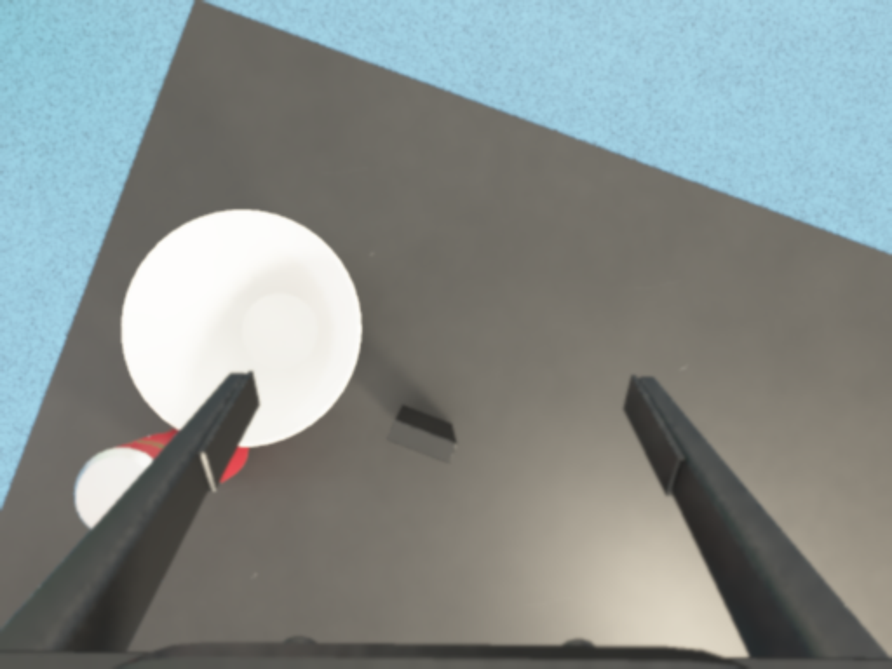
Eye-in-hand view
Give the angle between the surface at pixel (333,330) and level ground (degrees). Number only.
56
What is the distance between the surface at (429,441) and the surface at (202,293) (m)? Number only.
0.210
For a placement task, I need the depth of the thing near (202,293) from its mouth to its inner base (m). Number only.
0.082
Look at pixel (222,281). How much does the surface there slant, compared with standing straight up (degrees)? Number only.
33
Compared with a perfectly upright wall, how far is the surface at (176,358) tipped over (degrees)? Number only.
29
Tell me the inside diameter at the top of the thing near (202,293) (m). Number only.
0.157
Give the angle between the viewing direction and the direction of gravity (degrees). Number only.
2
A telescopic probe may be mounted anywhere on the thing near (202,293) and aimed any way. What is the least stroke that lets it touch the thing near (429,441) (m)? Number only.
0.041
